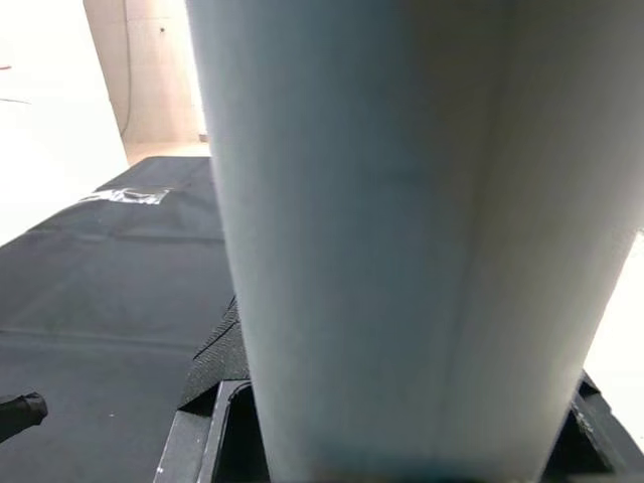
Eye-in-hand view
Q1. Camera distance of pixel (x=232, y=384), in cm?
A1. 6.5

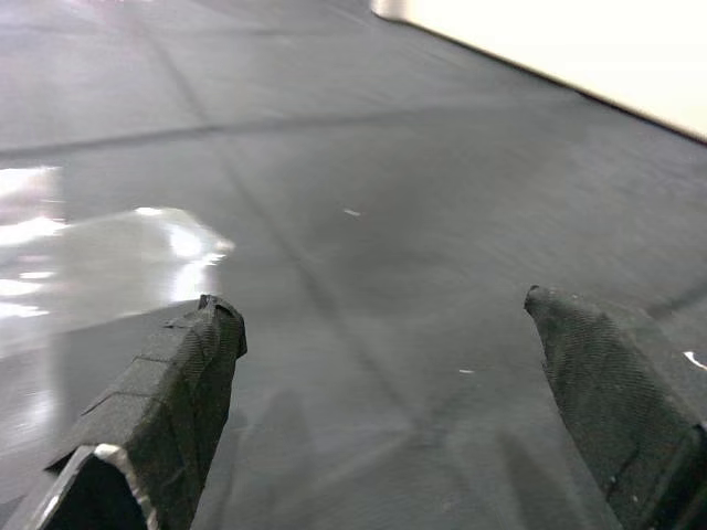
Q2. Camera distance of pixel (x=657, y=233), in cm?
A2. 22.9

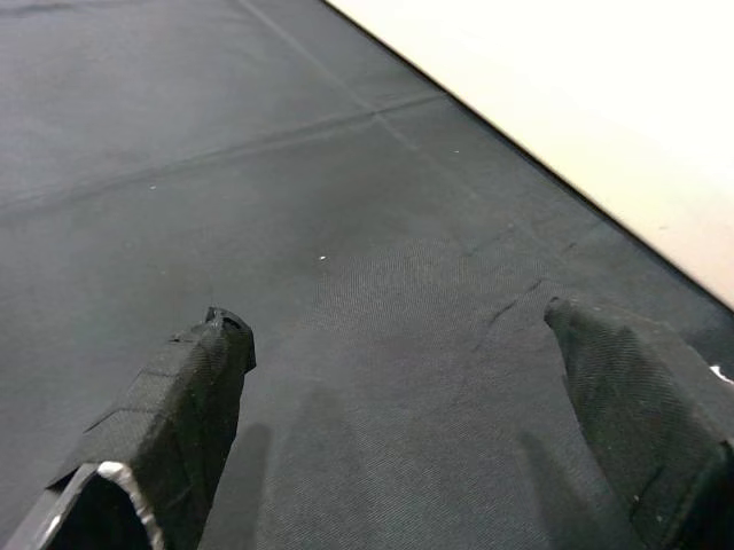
Q3. Camera distance of pixel (x=428, y=70), in cm?
A3. 32.9

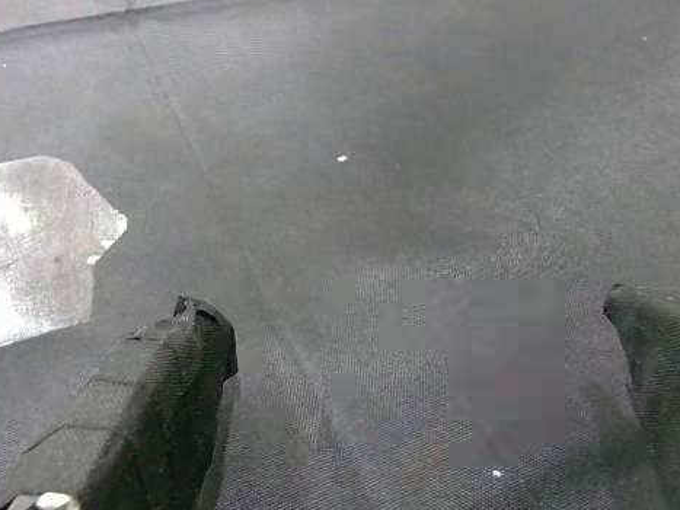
Q4. Camera distance of pixel (x=623, y=139), in cm?
A4. 17.7

